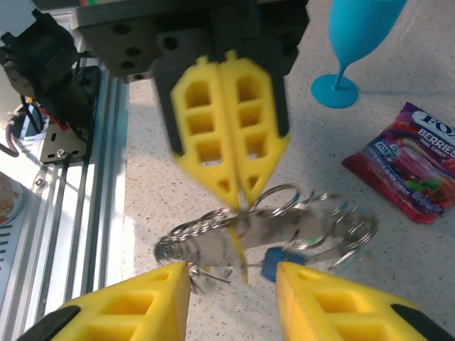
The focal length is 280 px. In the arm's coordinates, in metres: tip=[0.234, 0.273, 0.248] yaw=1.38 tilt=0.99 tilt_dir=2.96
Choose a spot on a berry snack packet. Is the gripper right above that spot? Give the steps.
Berry snack packet: pixel (412, 167)
Spot straight below the gripper: (237, 316)
Gap right in the image ≈ 0.222 m
Gap up in the image ≈ 0.162 m
Image right, in the arm's axes = (cos(yaw), sin(yaw)) = (cos(1.38), sin(1.38)) = (0.190, 0.982)
Image up, in the arm's axes = (-sin(yaw), cos(yaw)) = (-0.982, 0.190)
Move = gap right * image right + gap up * image up = 0.222 * (0.190, 0.982) + 0.162 * (-0.982, 0.190) = (-0.117, 0.249) m
Goal = tip + move = (0.234, 0.273) + (-0.117, 0.249) = (0.117, 0.522) m
Length of the move = sqrt((-0.117)^2 + 0.249^2) = 0.275 m
Lined up (within 0.02 m)? 0.275 >= 0.02, so no
